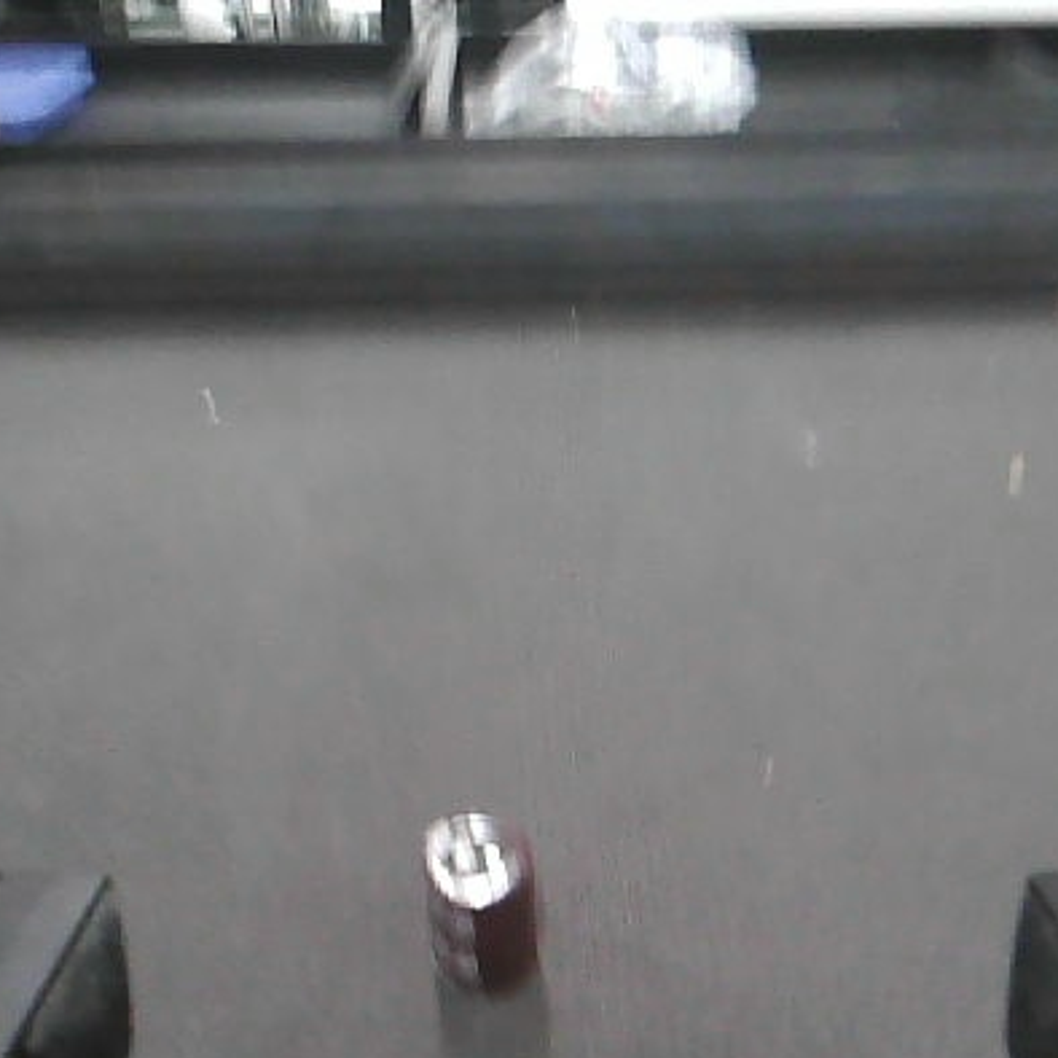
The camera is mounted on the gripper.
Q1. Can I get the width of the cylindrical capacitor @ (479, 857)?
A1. 2.9 centimetres

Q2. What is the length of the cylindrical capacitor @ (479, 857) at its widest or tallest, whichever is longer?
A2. 4.9 centimetres

